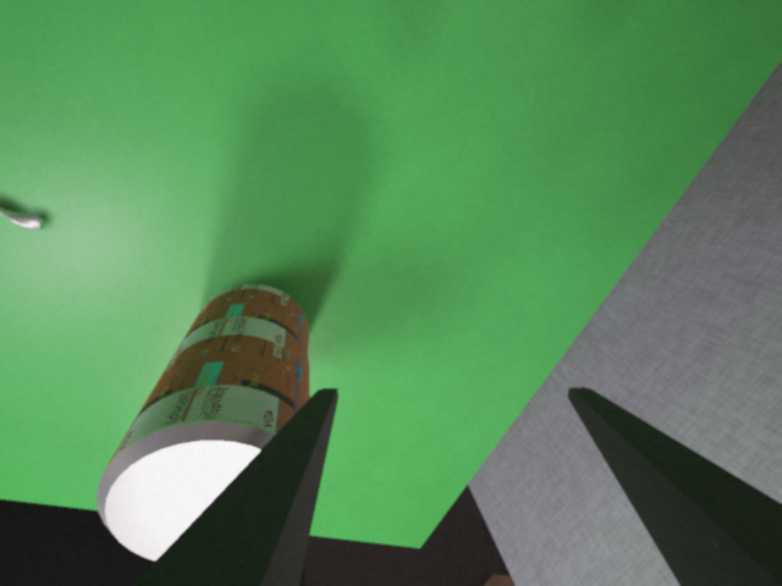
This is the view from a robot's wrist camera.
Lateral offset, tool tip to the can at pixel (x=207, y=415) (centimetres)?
7.7 centimetres to the left
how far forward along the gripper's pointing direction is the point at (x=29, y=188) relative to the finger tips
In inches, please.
3.0 inches
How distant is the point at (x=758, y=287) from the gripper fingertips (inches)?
13.7 inches
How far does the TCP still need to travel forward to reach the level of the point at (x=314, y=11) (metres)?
0.103 metres
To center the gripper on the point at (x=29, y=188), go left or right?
Left
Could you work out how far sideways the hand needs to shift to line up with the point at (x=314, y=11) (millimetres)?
58 millimetres to the left
